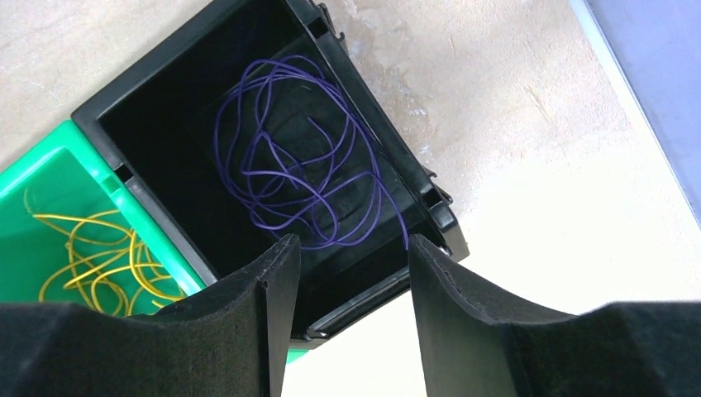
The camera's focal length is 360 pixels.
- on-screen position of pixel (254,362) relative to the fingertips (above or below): below
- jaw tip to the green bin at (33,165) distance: 156 mm
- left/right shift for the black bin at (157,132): 109 mm left
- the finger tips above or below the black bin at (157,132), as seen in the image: below
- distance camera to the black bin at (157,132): 198 mm
